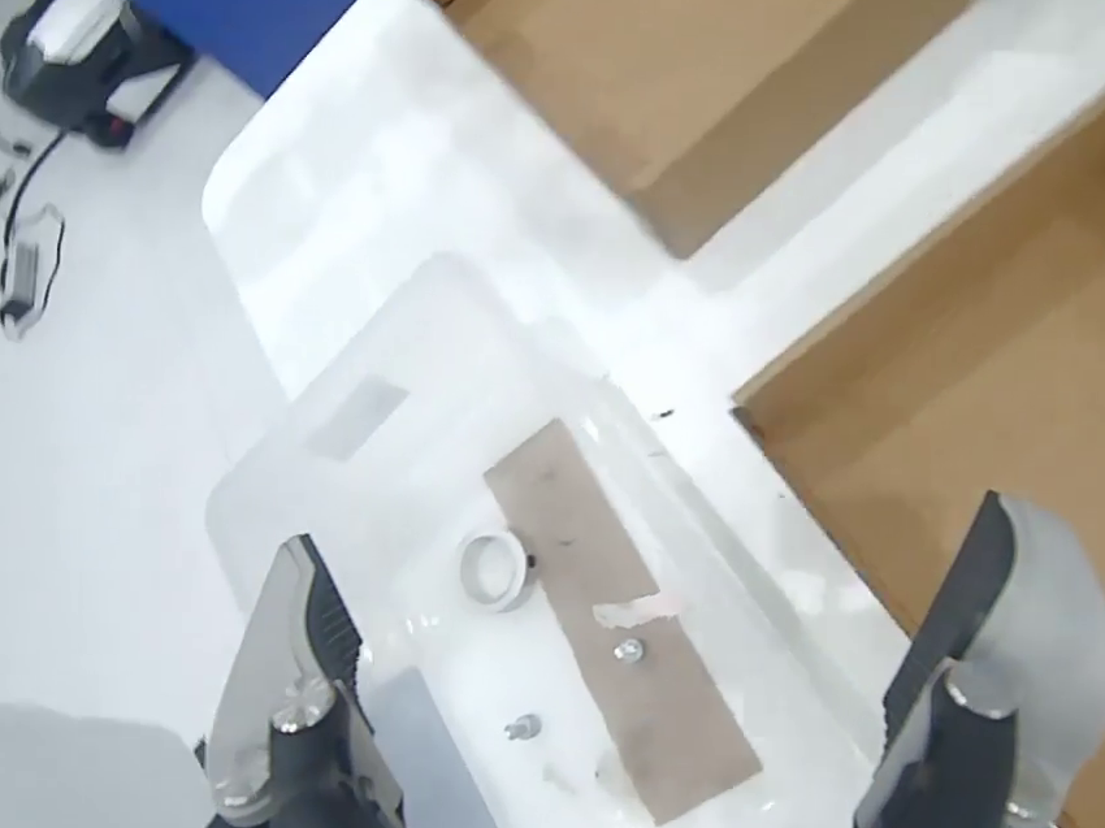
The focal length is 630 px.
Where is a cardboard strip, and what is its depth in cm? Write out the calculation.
Location: (677, 712)
Opposite edges: (511, 453), (710, 799)
Size in pixels = sqrt((710 - 511)^2 + (799 - 453)^2) = 399 px
True size ≈ 21.3 cm
Distance = focal length * true size / size in pixels = 630 * 21.3 / 399 = 33.6 cm
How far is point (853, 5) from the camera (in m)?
0.268
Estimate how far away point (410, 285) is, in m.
0.288
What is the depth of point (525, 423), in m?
0.367
